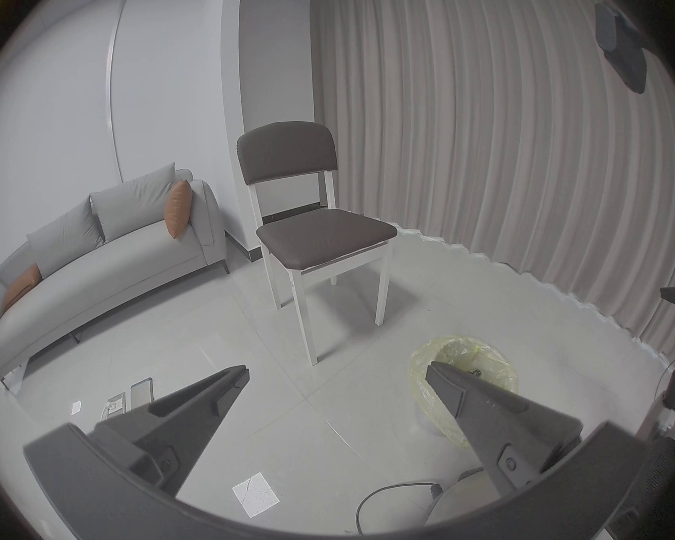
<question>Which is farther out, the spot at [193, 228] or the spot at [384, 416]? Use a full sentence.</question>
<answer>When the spot at [193, 228] and the spot at [384, 416] are compared by camera distance, the farther is the spot at [193, 228].</answer>
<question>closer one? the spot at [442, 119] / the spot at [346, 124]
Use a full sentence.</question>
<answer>Between the spot at [442, 119] and the spot at [346, 124], the one closer to the camera is the spot at [442, 119].</answer>
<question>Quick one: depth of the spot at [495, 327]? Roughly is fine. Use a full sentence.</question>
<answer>The spot at [495, 327] sits 30 inches from the camera.</answer>
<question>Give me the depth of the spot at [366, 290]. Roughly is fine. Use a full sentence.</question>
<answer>The spot at [366, 290] lies at roughly 41 inches from the camera.</answer>
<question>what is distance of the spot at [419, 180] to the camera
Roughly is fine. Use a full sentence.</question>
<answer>The distance between the lens and the spot at [419, 180] is 58 inches.</answer>
